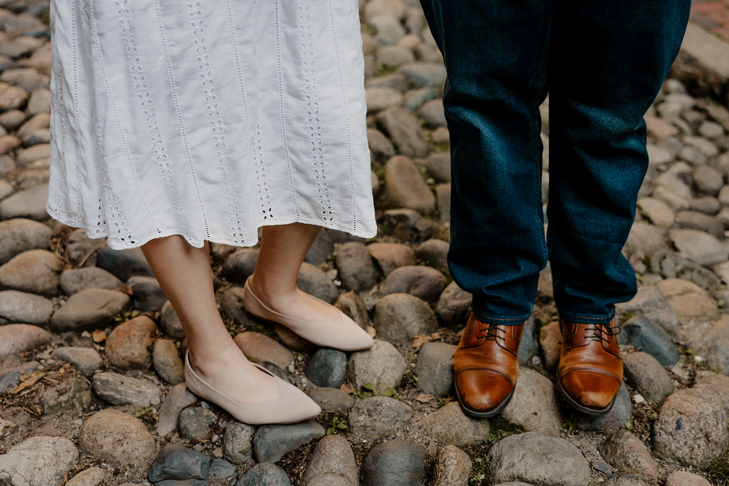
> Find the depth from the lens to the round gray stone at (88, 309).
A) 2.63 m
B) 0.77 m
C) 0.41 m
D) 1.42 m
D) 1.42 m
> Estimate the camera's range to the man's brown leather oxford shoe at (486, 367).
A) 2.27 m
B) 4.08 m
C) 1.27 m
C) 1.27 m
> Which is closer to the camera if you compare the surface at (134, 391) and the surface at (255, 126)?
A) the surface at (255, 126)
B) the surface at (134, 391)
A) the surface at (255, 126)
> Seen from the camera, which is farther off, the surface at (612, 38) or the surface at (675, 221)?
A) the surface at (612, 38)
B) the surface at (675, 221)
B) the surface at (675, 221)
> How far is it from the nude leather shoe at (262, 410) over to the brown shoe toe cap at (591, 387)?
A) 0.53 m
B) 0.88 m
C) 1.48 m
A) 0.53 m
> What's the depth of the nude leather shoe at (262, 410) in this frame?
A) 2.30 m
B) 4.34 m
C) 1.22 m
C) 1.22 m
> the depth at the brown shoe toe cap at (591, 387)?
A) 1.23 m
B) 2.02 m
A) 1.23 m
